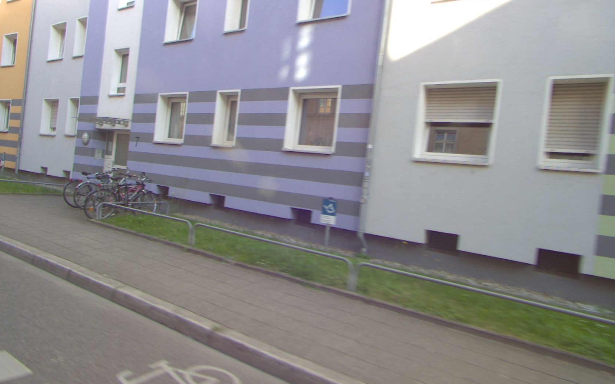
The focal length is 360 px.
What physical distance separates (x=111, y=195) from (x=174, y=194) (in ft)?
6.14

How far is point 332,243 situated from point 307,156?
1848mm

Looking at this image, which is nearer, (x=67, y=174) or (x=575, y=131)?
(x=575, y=131)

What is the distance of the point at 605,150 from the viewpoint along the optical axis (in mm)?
5164

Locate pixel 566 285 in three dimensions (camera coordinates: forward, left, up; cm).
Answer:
(546, -390, -136)

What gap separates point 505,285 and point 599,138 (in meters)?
2.55

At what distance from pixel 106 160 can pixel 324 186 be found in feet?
29.0

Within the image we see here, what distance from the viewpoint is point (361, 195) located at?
7.09 metres

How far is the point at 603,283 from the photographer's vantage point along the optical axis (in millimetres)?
5241

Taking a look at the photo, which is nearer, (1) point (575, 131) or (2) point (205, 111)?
(1) point (575, 131)

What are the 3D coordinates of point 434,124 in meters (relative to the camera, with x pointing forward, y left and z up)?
(7.00, -2.46, 1.26)

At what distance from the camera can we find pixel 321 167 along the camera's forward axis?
7.58 metres

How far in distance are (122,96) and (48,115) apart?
5.24 m

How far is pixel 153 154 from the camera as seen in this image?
1043 cm

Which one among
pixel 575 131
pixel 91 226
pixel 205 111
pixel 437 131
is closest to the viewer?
pixel 575 131

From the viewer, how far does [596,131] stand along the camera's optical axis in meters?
5.45

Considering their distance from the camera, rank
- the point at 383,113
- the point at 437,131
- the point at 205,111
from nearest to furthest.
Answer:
the point at 383,113 < the point at 437,131 < the point at 205,111

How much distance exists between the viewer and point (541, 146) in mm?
5572

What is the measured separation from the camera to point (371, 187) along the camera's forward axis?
6981 mm

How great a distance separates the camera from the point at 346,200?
7254 mm

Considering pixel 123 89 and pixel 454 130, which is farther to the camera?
pixel 123 89

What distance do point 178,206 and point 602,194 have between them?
907 cm

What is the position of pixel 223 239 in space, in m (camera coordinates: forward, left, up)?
(6.85, 1.59, -0.85)
